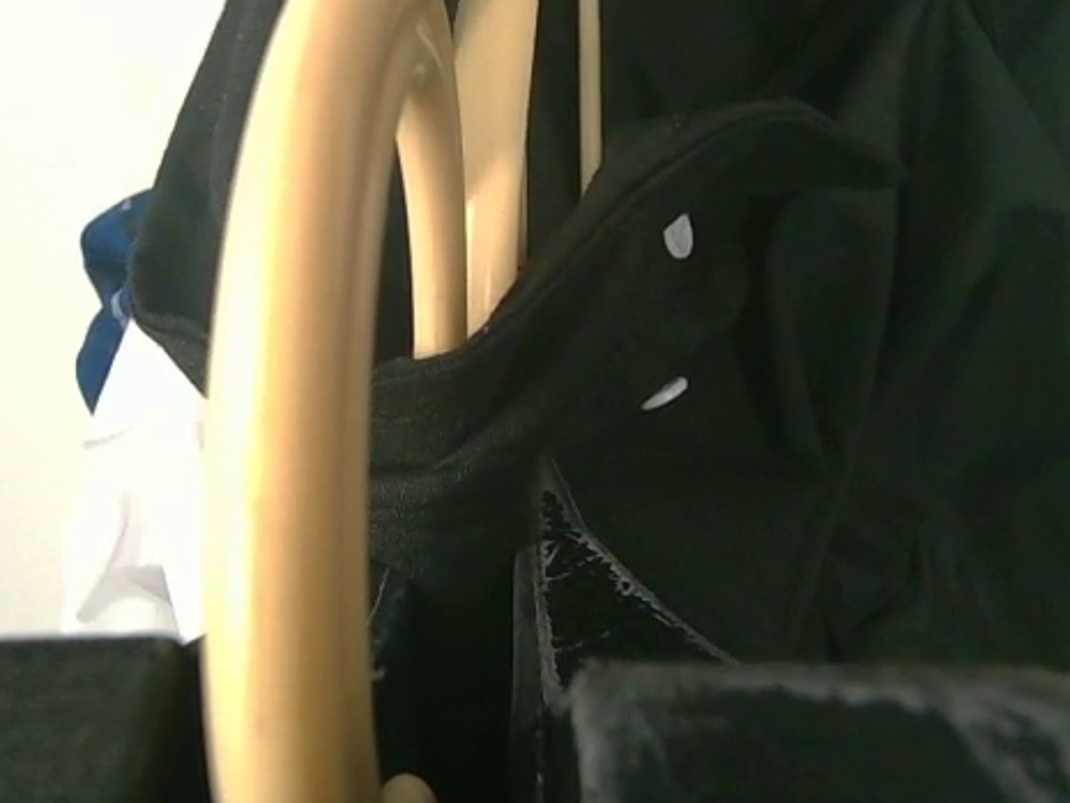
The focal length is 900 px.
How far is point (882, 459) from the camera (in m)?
0.24
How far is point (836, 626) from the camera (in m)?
0.23
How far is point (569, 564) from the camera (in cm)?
9.5
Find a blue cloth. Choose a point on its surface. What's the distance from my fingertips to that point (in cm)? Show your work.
Where the fingertips would meet: at (479, 473), depth ≈ 14.8 cm
Blue cloth: at (111, 233), depth ≈ 36.2 cm
Ahead = object depth - fingertip depth = 36.2 - 14.8 = 21.4 cm
Right of the fingertips ≈ -16.2 cm
Down from the fingertips ≈ -6.1 cm
Straight-line distance = √(ahead² + right² + down²) = √(21.4² + (-16.2)² + (-6.1)²) = 27.5 cm
